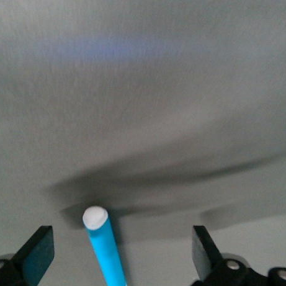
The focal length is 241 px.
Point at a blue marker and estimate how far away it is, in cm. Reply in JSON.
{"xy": [105, 257], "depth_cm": 15.0}
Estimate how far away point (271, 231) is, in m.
0.154
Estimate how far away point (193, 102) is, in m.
0.102
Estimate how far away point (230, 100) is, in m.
0.101
